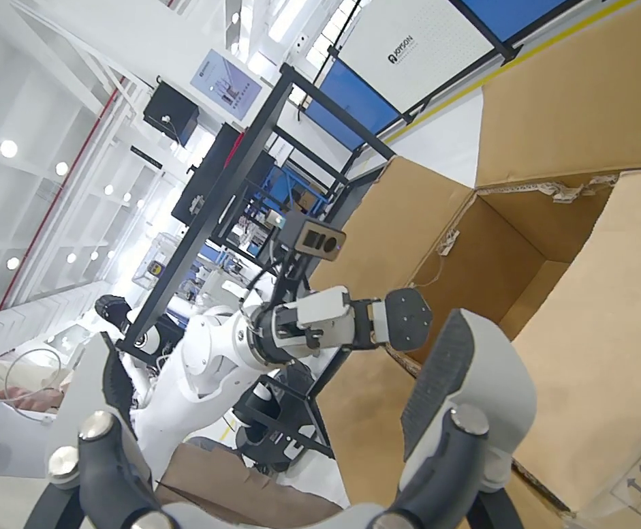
The box at 612,281 sits 228 mm from the camera.
From where the picture was taken, the spot at 611,332 is about 208 mm away.
The camera sees the spot at 486,210 at a depth of 455 mm.
Straight-line distance, the box at 612,281 to the spot at 554,262: 271 mm.
Looking through the camera, the spot at 357,125 is about 774 mm away.
Seen from the camera, the spot at 554,262 lies at a depth of 469 mm.
Of the spot at 18,140 and the spot at 420,258, the one farther from the camera is the spot at 18,140.
